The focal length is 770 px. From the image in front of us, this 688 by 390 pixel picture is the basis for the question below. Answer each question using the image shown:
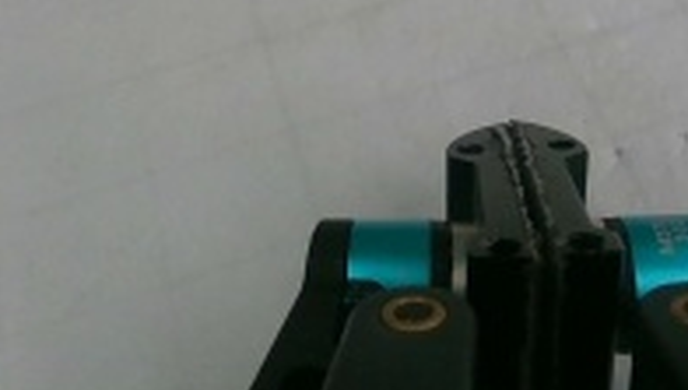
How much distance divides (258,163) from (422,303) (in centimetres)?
6.3

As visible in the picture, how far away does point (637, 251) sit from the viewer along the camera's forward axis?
0.237ft

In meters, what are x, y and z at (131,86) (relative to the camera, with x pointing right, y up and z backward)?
(-0.036, 0.019, -0.136)

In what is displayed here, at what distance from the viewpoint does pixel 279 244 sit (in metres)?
0.118

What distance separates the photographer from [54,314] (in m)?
0.117

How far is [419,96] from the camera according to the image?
0.127 metres

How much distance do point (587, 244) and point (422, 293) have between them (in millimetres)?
17

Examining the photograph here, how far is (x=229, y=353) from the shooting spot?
0.111 metres

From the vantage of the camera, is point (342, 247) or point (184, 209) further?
point (184, 209)

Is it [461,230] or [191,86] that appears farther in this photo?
[191,86]

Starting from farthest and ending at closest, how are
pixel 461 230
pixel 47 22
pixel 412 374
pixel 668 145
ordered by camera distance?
pixel 47 22
pixel 668 145
pixel 461 230
pixel 412 374

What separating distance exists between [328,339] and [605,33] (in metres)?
0.084

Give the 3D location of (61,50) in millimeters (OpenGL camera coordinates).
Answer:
(-50, 26, -142)

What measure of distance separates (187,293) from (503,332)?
2.29 inches

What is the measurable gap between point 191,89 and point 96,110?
1.6 cm

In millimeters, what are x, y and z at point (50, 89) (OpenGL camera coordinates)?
(-50, 18, -138)

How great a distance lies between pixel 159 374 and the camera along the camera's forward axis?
11.1cm

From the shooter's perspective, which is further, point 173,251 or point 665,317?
point 173,251

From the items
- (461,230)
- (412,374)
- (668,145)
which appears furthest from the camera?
(668,145)

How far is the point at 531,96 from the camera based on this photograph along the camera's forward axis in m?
0.124

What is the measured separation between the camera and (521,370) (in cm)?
7.2

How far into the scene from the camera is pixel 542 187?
7.9 cm

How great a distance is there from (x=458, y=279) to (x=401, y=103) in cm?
5.6
